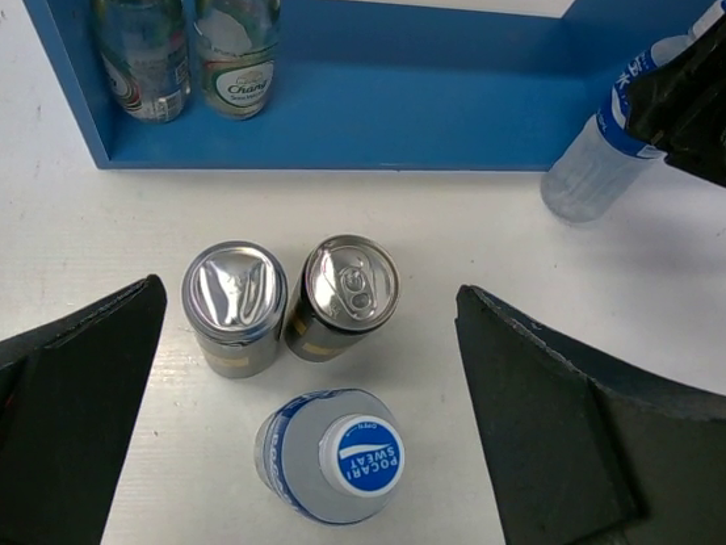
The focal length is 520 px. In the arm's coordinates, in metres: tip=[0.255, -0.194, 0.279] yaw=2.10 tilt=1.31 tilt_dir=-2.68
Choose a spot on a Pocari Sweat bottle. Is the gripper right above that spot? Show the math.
Pocari Sweat bottle: at (328, 452)
Where the gripper would land: (240, 398)
Gap right in the picture ≈ 0.022 m
Gap up in the picture ≈ -0.041 m
Picture right, in the arm's axes = (cos(yaw), sin(yaw)) = (cos(2.10), sin(2.10)) = (-0.505, 0.863)
Picture up, in the arm's axes = (-sin(yaw), cos(yaw)) = (-0.863, -0.505)
Move = gap right × picture right + gap up × picture up = 0.022 × (-0.505, 0.863) + (-0.041) × (-0.863, -0.505) = (0.024, 0.040) m
Goal = tip + move = (0.255, -0.194) + (0.024, 0.040) = (0.279, -0.154) m
Distance to move = √(0.024² + 0.040²) = 0.047 m
Lined up (within 0.02 m)? 0.047 ≥ 0.02, so no
